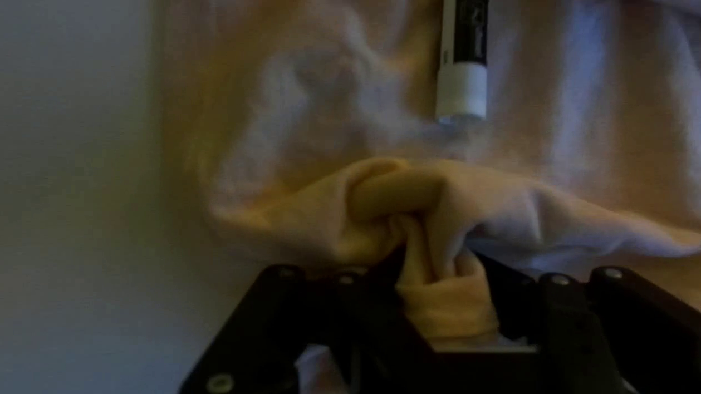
For the log: distance between the spot at column 148, row 155 and the marker located at column 464, row 82?
That's roughly 4.9in.

Relative to the spot at column 354, row 367, how far back does the spot at column 176, row 282 sit?
By about 1.6in.

Give the depth of the marker located at column 464, row 82 relative to the camera.
The marker located at column 464, row 82 sits about 5.9in away.

Estimate the real-world distance between the spot at column 567, row 20 and the spot at column 354, row 367.
About 6.1in, straight-line.

Report the depth value at the spot at column 148, row 155.
Roughly 6.3in from the viewpoint.

If I'm looking through this camera, how far away is the spot at column 574, row 244?
I'd say 5.7in.

